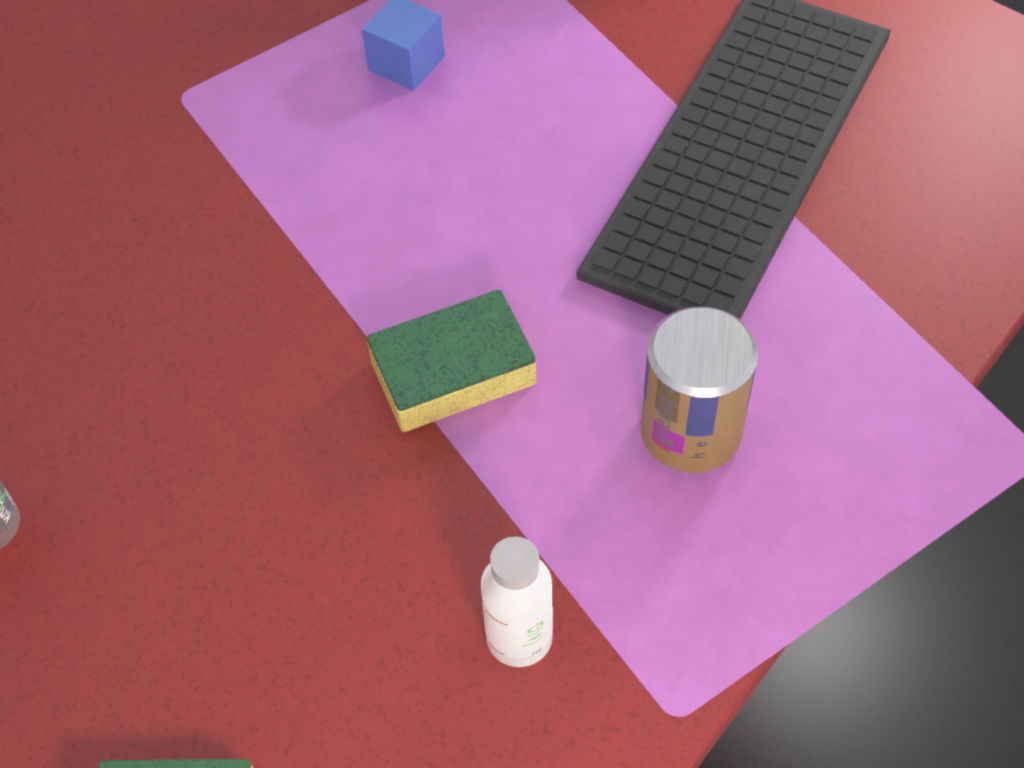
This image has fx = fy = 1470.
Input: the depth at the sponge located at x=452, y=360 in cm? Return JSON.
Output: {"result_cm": 107.7}
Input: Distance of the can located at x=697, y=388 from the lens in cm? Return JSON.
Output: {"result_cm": 97.0}
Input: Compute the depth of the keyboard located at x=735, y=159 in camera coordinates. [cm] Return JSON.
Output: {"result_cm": 119.9}
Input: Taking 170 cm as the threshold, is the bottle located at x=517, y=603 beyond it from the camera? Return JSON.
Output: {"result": false}
